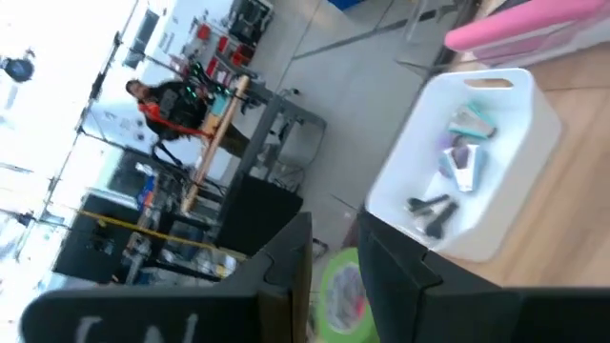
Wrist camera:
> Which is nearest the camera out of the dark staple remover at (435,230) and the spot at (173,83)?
dark staple remover at (435,230)
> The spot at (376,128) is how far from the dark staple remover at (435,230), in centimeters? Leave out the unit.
187.8
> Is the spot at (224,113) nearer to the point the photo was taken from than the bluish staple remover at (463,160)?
Nope
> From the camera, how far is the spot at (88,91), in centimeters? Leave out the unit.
345.0
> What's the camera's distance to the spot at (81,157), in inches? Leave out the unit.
137.4
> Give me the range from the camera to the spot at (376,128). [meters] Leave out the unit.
2.176
